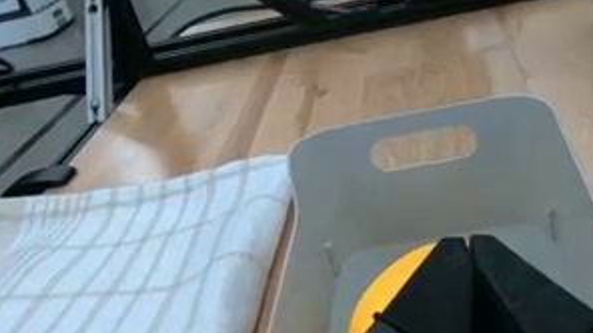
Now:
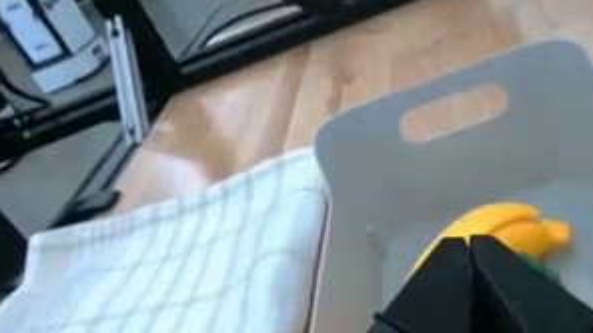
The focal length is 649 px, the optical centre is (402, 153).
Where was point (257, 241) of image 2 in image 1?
[215, 241]
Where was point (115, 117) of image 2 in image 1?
[79, 92]
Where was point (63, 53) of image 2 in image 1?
[20, 10]
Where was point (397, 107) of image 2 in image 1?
[372, 134]
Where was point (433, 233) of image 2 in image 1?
[392, 257]
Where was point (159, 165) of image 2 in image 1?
[118, 148]
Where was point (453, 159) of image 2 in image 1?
[417, 191]
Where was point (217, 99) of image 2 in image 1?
[186, 91]
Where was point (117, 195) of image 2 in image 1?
[73, 172]
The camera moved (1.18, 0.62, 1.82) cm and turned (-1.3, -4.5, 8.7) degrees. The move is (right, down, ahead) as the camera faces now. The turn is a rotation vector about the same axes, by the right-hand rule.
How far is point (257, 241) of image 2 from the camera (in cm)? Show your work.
Same point in image 1: (215, 241)
Lens distortion: small
Without the rotation = (215, 241) rotated by (1.3, 4.5, -8.7) degrees = (283, 247)
Disparity in x = 283 - 257 = 26 px
Pixels from centre = 283 - 402 = -119 px
Depth = (focal length × move right - pixels from centre × move ahead) / disparity = (649 × 1.18 - (-119) × 1.82) / 26 = (765.82 - (-216.58)) / 26 = 982.4 / 26 = 37.8 cm
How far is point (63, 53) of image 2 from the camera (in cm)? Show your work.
Same point in image 1: (20, 10)
Lens distortion: small
Without the rotation = (20, 10) rotated by (1.3, 4.5, -8.7) degrees = (67, 54)
Disparity in x = 67 - 63 = 4 px, too small to triangulate
Depth by eye ≈ 529.1 cm
